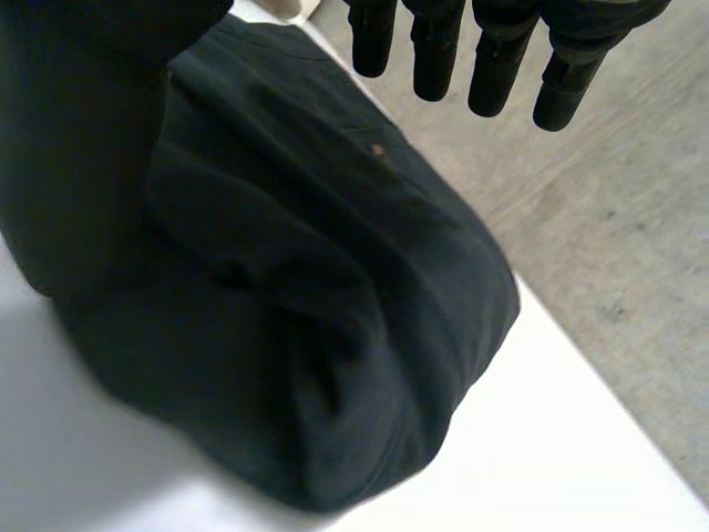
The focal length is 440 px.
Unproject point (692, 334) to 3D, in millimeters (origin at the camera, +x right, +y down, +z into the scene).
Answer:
(438, 92, 553)

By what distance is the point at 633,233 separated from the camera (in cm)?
59.0

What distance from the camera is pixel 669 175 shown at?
1.871 feet

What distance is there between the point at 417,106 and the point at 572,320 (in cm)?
43.4

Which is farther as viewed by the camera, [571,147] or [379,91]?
[379,91]

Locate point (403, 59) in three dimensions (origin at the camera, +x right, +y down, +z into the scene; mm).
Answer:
(95, -365, 781)

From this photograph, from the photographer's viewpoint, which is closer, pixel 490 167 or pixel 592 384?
pixel 592 384

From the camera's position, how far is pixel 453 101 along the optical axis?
731 mm

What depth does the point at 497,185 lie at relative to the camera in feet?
2.258

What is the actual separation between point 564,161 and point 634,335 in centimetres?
26.2

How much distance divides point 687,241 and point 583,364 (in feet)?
0.680

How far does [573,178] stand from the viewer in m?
0.631

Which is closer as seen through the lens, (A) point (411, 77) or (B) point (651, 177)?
(B) point (651, 177)

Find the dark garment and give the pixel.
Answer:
(334, 288)

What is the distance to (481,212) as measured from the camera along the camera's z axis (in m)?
0.701

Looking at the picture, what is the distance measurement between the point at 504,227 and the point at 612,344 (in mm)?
222

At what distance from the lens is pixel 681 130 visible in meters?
0.564

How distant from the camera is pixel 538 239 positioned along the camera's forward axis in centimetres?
65.4
